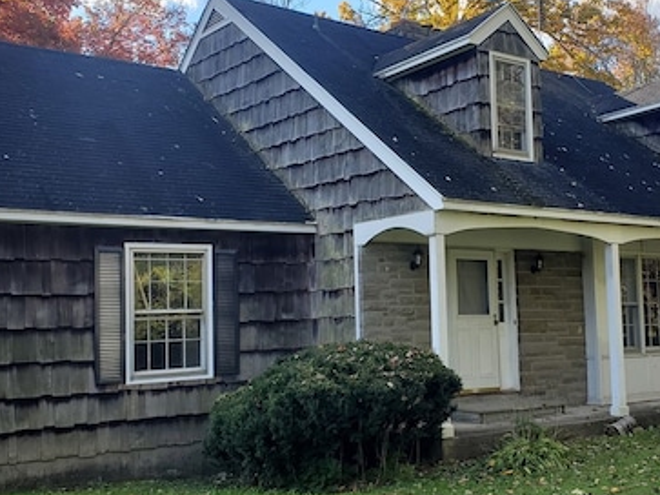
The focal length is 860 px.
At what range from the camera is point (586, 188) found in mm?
10844

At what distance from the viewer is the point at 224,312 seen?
33.4ft

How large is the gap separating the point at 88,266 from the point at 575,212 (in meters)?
5.47

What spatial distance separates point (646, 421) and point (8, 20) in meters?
17.5

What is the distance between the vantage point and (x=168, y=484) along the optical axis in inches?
350

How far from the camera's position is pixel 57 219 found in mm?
9052

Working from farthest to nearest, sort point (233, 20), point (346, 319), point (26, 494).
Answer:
point (233, 20)
point (346, 319)
point (26, 494)

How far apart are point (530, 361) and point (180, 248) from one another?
4.97m

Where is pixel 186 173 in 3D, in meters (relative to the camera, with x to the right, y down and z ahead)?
(-1.75, -0.90, 10.86)

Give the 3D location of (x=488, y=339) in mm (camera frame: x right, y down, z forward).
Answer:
(2125, 1235, 11455)

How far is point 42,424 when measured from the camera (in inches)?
353

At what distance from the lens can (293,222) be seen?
1076 centimetres

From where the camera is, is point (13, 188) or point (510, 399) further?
point (510, 399)

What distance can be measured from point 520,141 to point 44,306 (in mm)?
6035

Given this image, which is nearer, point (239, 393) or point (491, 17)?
point (239, 393)

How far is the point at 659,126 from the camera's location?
14.3m

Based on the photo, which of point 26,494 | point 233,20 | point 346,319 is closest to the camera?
point 26,494

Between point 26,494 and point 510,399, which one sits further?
point 510,399

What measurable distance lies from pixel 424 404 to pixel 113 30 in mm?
18293

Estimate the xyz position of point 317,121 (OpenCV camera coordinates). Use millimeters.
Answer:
(-152, -1592, 10983)

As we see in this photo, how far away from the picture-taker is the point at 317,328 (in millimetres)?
10748

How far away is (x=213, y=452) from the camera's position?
28.6 ft

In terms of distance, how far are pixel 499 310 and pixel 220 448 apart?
464 cm
